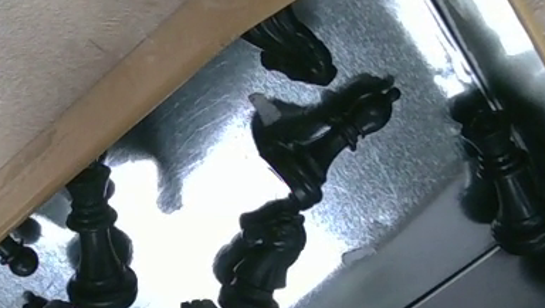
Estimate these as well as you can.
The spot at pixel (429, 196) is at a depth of 18.0 centimeters.
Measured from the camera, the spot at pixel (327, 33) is 15.4 centimeters away.
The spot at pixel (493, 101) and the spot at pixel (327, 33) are 4.9 centimeters apart.
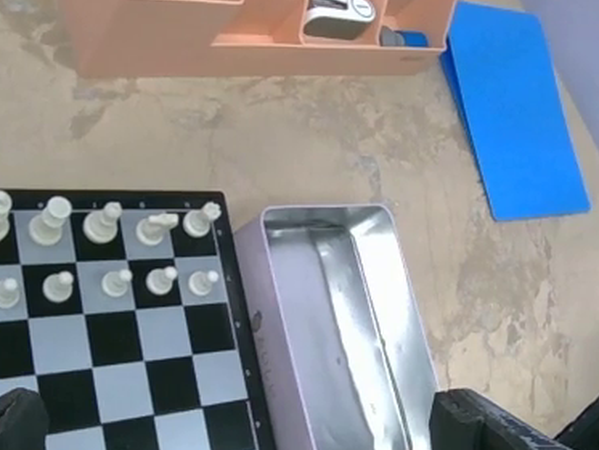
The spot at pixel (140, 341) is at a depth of 40.3 centimeters.
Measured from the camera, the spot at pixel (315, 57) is 55.7 centimeters away.
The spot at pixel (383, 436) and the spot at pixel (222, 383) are 13.9 centimeters apart.
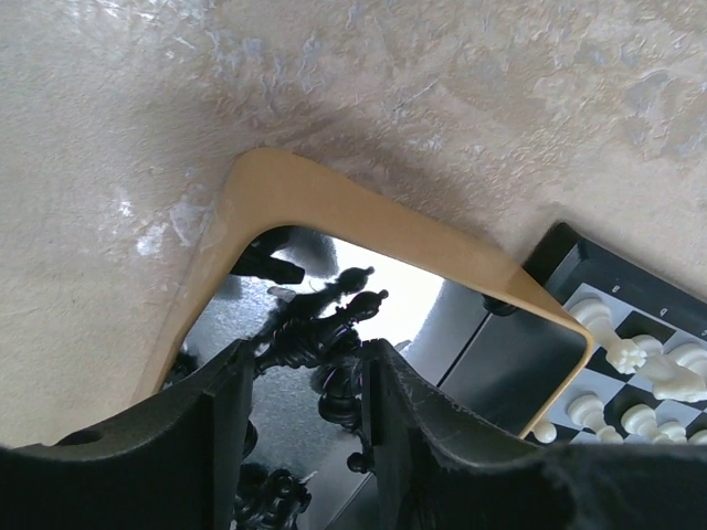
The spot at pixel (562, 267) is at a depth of 17.5 centimeters.
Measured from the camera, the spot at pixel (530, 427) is 15.8 centimeters away.
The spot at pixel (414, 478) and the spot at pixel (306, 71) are 11.0 centimeters apart.
